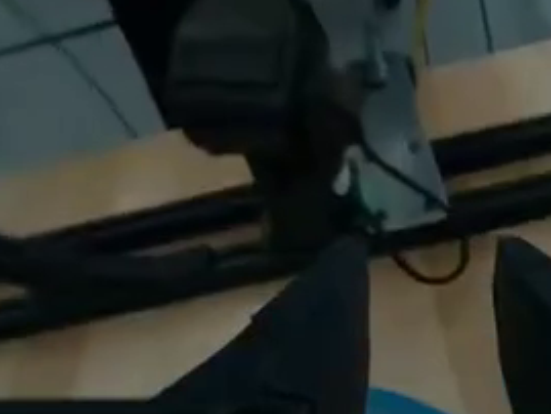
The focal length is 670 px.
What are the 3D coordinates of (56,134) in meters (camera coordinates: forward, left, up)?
(1.886, 0.587, 0.201)

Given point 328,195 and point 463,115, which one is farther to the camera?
point 463,115

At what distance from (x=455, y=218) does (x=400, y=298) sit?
60 millimetres

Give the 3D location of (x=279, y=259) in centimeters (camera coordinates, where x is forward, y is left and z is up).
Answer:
(42.1, -0.4, -3.2)

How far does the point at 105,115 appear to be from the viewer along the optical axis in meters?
1.884

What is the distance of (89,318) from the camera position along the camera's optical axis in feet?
1.486

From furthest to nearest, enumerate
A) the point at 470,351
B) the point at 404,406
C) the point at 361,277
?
1. the point at 470,351
2. the point at 404,406
3. the point at 361,277

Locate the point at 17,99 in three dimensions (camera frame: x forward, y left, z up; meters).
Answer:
(2.090, 0.767, 0.327)

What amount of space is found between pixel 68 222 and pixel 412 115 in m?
0.273

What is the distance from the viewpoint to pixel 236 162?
1.715 feet

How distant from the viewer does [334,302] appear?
0.081 m

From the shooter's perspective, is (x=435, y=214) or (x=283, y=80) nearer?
(x=283, y=80)

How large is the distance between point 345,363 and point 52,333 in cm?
41.4

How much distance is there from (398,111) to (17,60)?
6.866 feet

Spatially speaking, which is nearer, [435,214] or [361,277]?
[361,277]

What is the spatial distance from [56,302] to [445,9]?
1.656 m

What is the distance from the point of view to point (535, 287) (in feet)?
0.266

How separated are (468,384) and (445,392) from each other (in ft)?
0.040

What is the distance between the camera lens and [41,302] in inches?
18.20

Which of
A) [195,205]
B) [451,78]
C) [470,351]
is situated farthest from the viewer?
[451,78]

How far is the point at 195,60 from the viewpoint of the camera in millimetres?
326

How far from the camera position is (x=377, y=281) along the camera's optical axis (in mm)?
403

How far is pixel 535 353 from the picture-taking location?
0.080m
